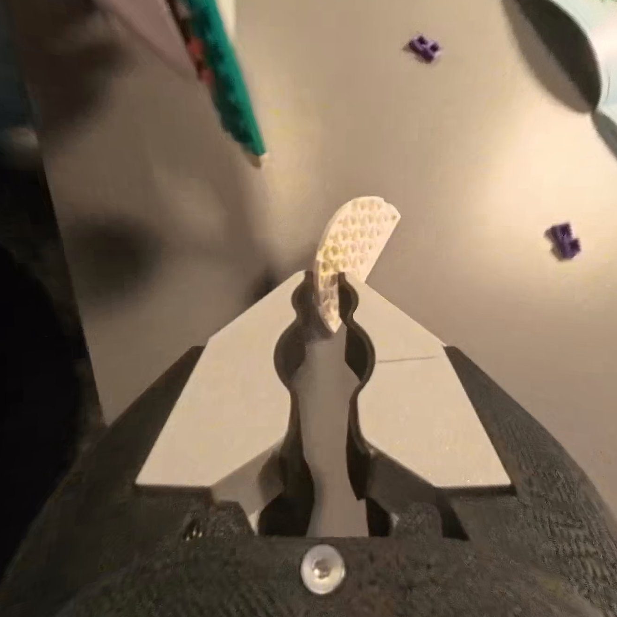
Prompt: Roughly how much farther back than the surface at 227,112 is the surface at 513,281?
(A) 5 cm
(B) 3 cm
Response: A

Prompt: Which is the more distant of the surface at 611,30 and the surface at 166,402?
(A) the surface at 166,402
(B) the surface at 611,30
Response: B

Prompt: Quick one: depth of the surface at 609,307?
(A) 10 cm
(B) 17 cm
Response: B

